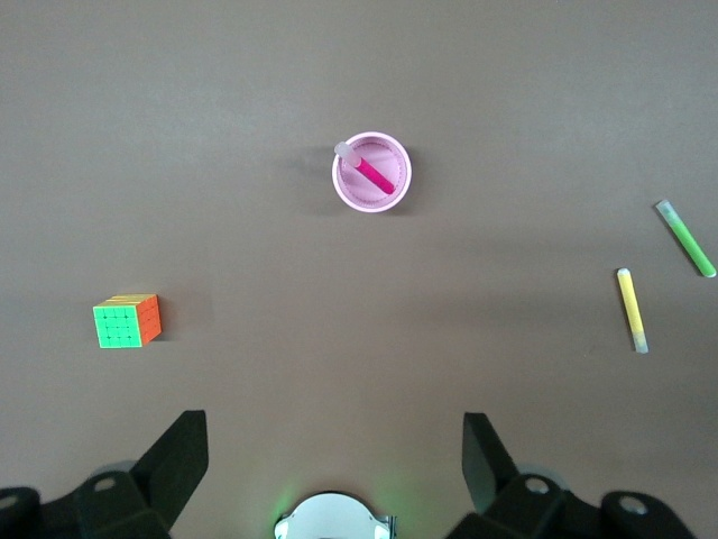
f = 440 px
Input: Looking at this frame, how far are the fingertips from the pink marker? Measure in inches.
Output: 14.6 in
